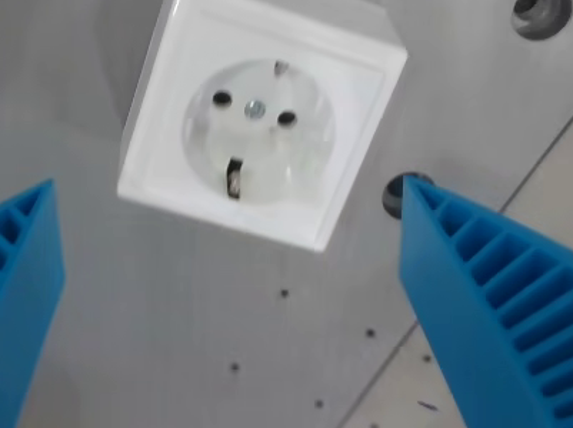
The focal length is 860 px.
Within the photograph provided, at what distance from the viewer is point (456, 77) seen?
27.7cm

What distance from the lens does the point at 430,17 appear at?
10.51 inches

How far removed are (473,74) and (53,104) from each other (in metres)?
0.133

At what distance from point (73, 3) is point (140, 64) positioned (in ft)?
0.088

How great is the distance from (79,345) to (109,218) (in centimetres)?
5.3

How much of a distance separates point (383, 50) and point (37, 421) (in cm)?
19.5

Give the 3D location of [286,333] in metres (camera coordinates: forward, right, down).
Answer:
(0.314, 0.000, 0.043)

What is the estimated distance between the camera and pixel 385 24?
243mm

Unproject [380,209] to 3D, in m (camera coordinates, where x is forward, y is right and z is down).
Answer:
(0.295, 0.032, -0.002)

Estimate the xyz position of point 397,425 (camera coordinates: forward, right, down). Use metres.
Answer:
(0.338, 0.042, 0.081)

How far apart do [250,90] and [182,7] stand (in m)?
0.035

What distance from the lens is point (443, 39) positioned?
0.271 meters

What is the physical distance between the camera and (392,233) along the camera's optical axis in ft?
0.984

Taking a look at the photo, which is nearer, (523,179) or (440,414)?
(523,179)

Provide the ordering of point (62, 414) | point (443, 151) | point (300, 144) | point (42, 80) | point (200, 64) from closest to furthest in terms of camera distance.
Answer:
point (200, 64)
point (300, 144)
point (42, 80)
point (443, 151)
point (62, 414)

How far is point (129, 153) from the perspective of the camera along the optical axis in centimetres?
22.5

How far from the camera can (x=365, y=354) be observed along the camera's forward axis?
32.2 centimetres

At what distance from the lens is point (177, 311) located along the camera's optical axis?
0.306 metres

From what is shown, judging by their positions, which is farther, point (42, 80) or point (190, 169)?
point (42, 80)

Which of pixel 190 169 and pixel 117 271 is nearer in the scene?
pixel 190 169

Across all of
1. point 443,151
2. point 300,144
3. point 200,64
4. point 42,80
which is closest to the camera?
point 200,64

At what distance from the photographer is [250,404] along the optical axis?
327 mm
